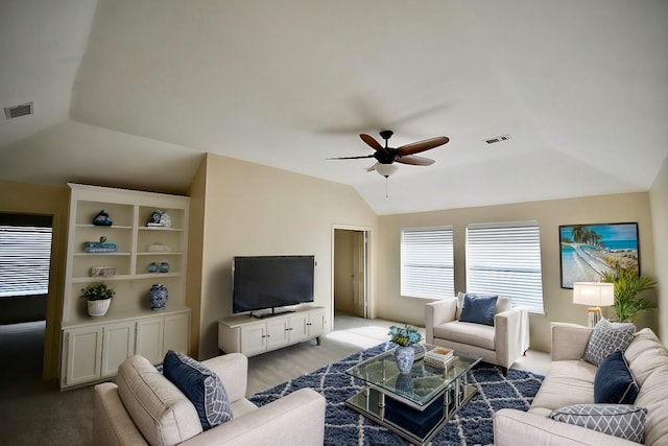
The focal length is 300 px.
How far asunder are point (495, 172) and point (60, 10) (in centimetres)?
465

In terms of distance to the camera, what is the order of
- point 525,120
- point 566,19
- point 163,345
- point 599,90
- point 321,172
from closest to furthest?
point 566,19 → point 599,90 → point 525,120 → point 163,345 → point 321,172

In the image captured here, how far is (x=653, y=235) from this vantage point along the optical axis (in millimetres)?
3648

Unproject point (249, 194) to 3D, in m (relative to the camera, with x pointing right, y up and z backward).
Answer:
(-1.24, 0.42, -4.41)

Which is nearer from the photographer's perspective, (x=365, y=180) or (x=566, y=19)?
(x=566, y=19)

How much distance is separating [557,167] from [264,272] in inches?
164

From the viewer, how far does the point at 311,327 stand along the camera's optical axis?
459 cm

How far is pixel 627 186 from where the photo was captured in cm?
379

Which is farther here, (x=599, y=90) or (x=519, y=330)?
(x=519, y=330)

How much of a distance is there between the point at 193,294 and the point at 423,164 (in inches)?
134

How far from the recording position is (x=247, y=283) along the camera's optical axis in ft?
13.3

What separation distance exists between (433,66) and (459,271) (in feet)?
13.7

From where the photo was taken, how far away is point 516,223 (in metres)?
4.82

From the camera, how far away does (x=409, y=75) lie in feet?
7.22

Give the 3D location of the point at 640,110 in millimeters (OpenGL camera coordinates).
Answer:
(2050, 754, -1992)

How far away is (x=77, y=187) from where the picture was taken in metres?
3.53

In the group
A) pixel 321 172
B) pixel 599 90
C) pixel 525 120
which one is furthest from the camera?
pixel 321 172

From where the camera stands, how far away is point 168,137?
3471 millimetres

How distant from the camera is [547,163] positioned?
3.83m

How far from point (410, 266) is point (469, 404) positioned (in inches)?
134

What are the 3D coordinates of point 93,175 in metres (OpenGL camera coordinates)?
(-3.09, 0.60, -3.82)

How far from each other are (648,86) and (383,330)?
4771 mm

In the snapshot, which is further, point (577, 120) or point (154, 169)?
point (154, 169)
